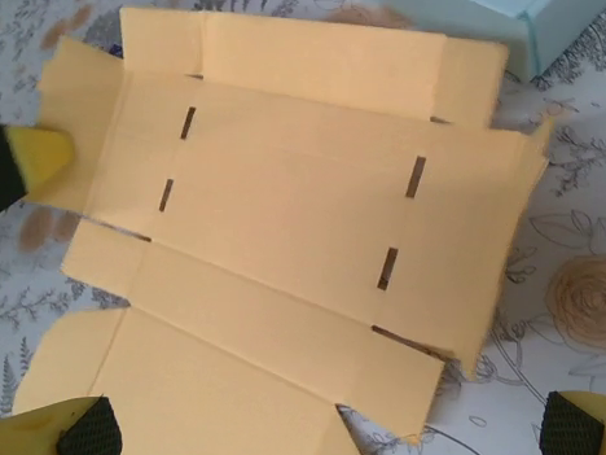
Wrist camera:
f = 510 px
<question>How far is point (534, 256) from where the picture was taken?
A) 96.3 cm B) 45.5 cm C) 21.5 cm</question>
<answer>C</answer>
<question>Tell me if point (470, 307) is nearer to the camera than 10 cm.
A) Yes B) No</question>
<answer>B</answer>
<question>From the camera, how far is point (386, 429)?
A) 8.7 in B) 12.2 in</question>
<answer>A</answer>
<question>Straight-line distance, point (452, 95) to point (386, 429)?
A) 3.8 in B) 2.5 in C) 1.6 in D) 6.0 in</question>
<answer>D</answer>
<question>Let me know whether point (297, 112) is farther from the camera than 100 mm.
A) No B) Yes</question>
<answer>B</answer>
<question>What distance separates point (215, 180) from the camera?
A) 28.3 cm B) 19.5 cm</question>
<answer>A</answer>
